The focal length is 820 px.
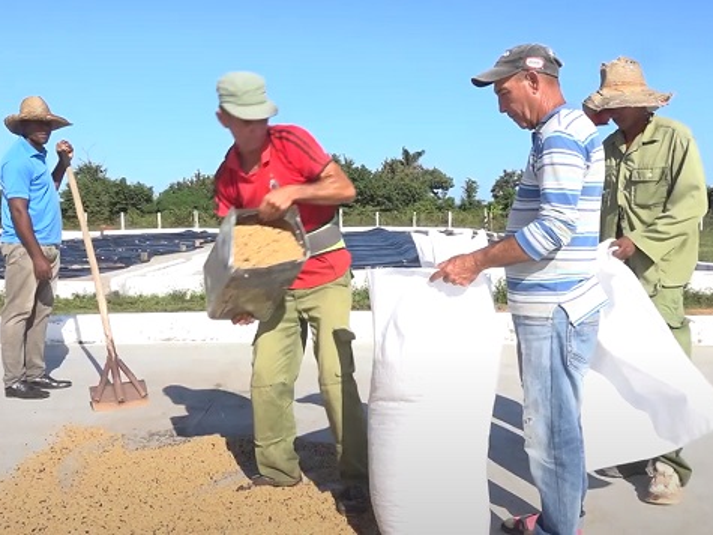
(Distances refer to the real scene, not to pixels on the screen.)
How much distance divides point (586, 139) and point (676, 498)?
1713 millimetres

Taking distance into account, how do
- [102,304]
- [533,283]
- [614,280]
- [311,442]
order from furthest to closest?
[102,304] → [311,442] → [614,280] → [533,283]

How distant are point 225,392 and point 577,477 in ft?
10.1

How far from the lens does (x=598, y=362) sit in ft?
10.2

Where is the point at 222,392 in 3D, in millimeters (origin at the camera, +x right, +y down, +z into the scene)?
(-864, 811, 5305)

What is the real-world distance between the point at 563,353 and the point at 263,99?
1436mm

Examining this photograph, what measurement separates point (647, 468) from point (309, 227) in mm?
1780

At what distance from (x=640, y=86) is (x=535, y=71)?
1.17 meters

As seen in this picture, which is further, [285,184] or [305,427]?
[305,427]

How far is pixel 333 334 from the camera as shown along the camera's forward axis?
10.8ft

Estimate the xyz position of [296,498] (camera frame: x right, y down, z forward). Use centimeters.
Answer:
(-24, 94, 334)

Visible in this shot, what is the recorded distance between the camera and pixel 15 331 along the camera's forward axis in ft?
16.5

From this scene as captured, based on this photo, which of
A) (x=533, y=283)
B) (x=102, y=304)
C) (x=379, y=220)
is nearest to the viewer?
(x=533, y=283)

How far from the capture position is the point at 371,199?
128ft

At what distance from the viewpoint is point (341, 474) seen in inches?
133

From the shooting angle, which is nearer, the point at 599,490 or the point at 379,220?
the point at 599,490

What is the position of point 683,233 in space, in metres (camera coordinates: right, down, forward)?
(1.41, -0.15, 3.53)

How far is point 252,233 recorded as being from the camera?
3010mm

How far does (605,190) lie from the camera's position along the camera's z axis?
3.74m

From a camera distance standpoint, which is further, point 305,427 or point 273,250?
point 305,427

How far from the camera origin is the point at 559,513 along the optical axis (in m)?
2.66

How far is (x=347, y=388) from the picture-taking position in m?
3.30

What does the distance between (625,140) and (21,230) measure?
11.1 feet
